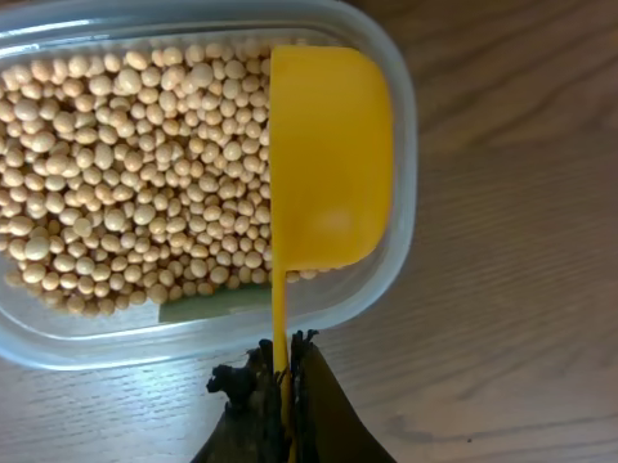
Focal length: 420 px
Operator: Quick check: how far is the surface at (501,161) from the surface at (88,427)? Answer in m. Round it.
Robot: ~0.28 m
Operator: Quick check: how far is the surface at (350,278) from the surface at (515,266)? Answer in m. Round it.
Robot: ~0.15 m
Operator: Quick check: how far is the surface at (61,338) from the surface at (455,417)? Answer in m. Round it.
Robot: ~0.27 m
